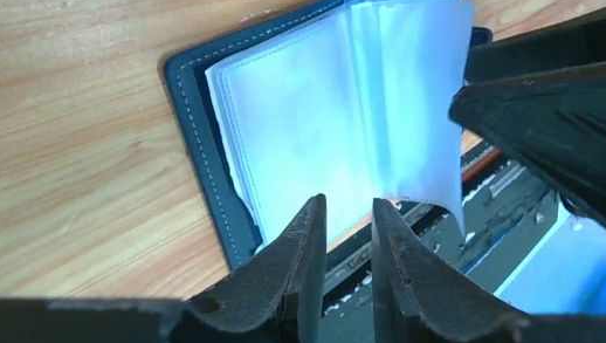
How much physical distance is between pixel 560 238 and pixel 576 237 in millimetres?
54

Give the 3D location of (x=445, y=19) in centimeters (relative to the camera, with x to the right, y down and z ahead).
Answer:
(5.4, -5.8, 18.5)

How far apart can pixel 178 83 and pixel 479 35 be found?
6.23 inches

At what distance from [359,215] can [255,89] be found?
0.093 m

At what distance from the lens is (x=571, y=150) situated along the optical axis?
0.162 metres

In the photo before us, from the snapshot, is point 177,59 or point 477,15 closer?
point 177,59

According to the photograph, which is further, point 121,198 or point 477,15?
point 477,15

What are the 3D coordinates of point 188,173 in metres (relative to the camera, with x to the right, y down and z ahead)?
(-0.038, 0.001, 0.177)

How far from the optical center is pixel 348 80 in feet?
0.653

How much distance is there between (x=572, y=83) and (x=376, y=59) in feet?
0.245

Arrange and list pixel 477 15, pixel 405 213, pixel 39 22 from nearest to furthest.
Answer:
pixel 39 22
pixel 477 15
pixel 405 213

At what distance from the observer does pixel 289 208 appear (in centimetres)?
20.4

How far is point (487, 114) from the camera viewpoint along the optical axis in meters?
0.167

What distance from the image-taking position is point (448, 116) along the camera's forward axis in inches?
6.89

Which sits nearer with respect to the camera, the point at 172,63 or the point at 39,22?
the point at 39,22

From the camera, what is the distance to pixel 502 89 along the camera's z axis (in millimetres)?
160

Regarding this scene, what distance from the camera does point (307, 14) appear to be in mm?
182

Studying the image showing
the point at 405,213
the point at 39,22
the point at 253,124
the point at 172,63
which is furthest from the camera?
the point at 405,213

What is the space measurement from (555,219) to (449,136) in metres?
0.326

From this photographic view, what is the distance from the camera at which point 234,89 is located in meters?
0.167

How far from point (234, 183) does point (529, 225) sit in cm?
31.8

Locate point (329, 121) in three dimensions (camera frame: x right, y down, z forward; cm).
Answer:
(1.1, -2.0, 20.0)

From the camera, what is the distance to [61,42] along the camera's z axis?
0.449ft
